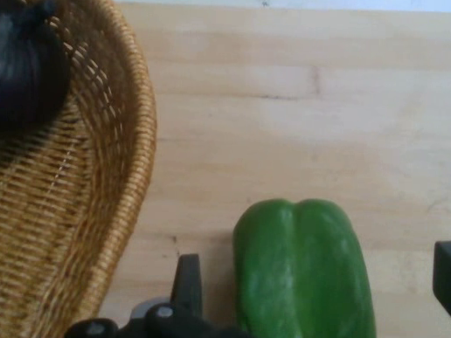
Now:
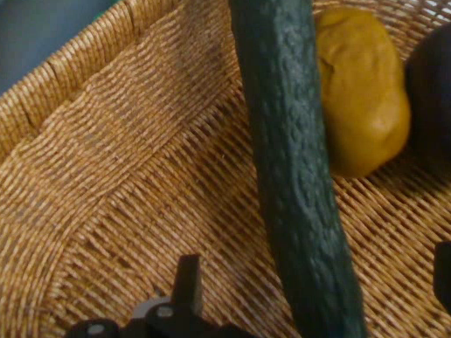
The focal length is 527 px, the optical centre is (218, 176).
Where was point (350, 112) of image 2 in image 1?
out of view
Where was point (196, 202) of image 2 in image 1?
out of view
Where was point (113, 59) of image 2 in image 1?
out of view
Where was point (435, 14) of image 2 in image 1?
out of view
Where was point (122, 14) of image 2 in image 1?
out of view
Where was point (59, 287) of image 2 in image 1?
out of view
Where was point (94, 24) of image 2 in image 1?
out of view
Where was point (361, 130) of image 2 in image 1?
out of view
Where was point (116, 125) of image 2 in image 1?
out of view
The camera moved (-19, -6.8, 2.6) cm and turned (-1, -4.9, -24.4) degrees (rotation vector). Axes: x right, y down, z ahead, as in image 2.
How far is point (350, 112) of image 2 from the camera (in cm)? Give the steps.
In image 1: out of view, so can't triangulate
Depth by eye: about 24.8 cm
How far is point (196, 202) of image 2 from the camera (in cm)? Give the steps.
In image 1: out of view, so can't triangulate
Depth by eye: about 28.7 cm
